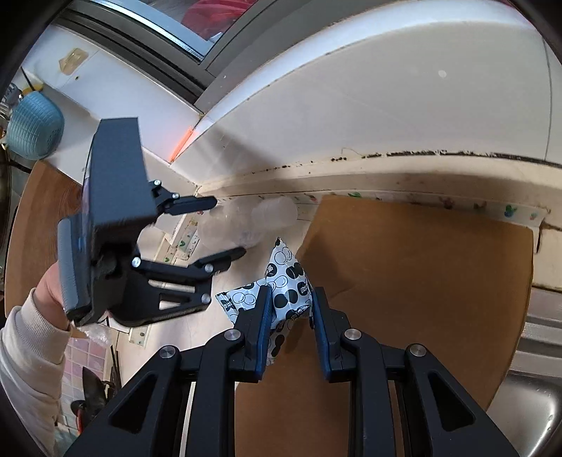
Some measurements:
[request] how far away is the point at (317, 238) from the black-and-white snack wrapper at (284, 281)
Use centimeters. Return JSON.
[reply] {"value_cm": 5.1}
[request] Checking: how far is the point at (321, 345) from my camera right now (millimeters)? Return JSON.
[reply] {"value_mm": 75}
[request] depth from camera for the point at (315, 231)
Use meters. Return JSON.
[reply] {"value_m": 0.156}
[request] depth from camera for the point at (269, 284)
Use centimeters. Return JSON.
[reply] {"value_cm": 11.1}
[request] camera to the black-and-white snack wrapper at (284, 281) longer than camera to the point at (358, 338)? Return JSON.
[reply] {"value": true}
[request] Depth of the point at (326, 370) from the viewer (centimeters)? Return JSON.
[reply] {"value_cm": 6.3}
